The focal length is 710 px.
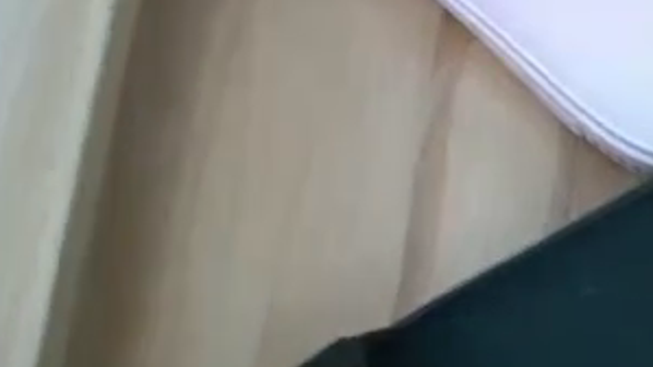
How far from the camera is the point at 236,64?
0.28m

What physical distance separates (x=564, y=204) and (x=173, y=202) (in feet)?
0.47

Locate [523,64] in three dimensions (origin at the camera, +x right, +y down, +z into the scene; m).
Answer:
(0.063, -0.038, 0.221)

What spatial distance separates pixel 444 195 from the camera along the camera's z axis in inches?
9.61

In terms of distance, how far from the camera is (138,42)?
299mm

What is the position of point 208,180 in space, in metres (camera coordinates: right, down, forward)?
(-0.042, -0.001, 0.274)

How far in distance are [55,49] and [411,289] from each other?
14.1cm

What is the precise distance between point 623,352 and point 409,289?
0.253ft

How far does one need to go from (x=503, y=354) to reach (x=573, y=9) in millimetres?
109

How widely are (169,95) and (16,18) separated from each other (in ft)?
0.18

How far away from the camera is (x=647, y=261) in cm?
18.9

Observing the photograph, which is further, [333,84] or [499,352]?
[333,84]

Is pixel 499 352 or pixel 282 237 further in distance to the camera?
pixel 282 237

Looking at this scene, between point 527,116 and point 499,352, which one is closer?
point 499,352

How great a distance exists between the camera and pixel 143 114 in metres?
0.29

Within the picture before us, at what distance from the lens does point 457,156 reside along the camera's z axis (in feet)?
0.81

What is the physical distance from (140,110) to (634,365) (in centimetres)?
20.4

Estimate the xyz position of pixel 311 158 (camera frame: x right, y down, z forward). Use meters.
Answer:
(-0.004, -0.009, 0.263)

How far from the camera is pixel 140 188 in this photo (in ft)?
0.93

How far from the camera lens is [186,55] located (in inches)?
11.41

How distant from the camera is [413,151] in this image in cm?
25.2
